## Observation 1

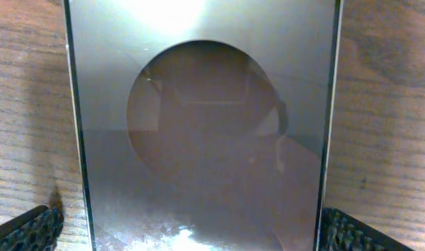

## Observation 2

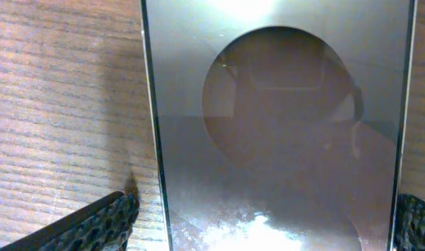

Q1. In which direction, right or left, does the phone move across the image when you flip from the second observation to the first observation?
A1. Left

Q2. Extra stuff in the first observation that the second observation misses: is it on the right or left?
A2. Right

